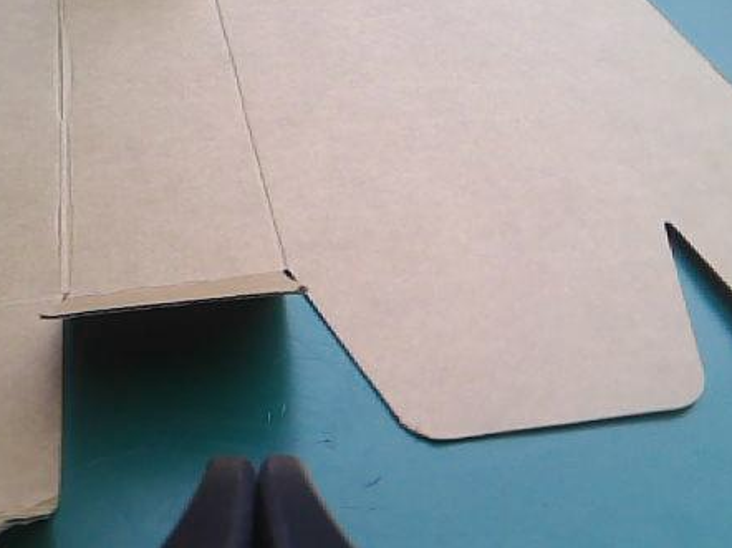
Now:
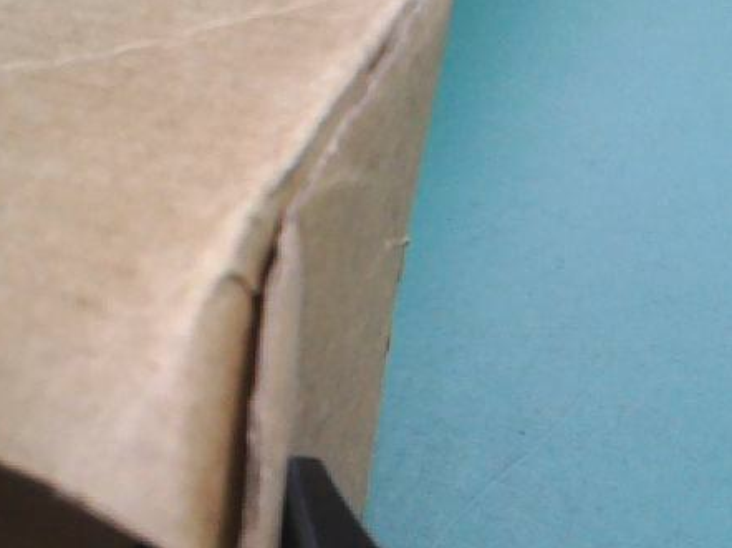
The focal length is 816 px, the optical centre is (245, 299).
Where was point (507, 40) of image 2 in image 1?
out of view
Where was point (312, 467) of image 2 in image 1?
on the gripper
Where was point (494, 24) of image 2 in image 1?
out of view
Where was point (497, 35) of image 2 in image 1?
out of view
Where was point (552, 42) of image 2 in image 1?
out of view
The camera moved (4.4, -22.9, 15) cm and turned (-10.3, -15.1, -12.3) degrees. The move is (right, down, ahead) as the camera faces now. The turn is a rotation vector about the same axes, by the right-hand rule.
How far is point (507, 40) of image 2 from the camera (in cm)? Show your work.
In image 1: out of view, so can't triangulate
Depth by eye ≈ 36.4 cm
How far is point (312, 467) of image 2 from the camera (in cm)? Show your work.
In image 1: it moves with the camera, so can't triangulate
Depth by eye ≈ 11.3 cm
